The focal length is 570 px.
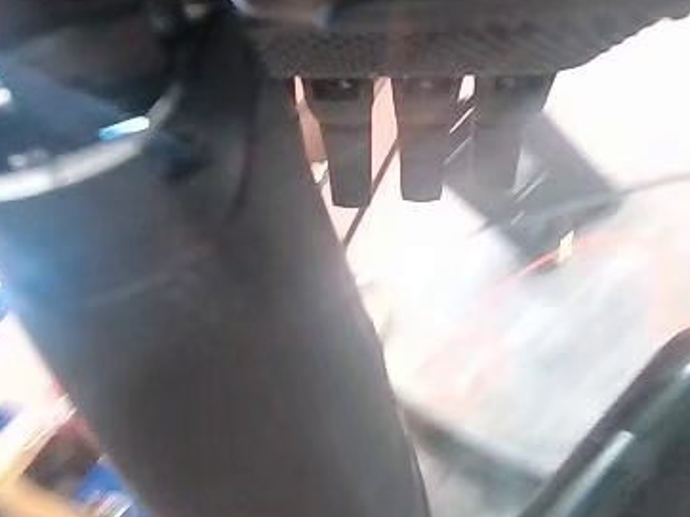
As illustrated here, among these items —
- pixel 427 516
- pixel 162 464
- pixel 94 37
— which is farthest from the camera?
pixel 427 516

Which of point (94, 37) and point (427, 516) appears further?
point (427, 516)

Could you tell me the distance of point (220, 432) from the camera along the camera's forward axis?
73 mm

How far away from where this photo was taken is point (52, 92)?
0.054 meters

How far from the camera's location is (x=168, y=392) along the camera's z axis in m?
0.068

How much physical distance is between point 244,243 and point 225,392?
0.064ft

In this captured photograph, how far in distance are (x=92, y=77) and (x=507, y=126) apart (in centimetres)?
8.4

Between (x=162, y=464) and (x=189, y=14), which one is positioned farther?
(x=162, y=464)

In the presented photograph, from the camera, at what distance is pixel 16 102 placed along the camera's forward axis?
0.055 meters

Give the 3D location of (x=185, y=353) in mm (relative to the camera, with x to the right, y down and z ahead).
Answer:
(-18, 11, 66)

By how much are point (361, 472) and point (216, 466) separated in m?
0.021

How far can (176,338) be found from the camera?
65mm

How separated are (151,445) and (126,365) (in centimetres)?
1.3

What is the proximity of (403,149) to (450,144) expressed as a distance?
0.035 feet

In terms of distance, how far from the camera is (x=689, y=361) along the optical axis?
0.873 feet

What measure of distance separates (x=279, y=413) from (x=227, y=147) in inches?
1.35

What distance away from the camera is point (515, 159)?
0.126 m

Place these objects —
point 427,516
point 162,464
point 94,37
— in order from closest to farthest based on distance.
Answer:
point 94,37 → point 162,464 → point 427,516

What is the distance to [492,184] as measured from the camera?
5.21 inches

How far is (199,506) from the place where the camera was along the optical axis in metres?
0.079

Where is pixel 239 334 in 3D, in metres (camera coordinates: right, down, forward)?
(-0.012, 0.009, 0.067)

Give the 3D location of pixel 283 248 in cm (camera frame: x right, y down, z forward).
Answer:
(-0.7, -0.1, 6.5)
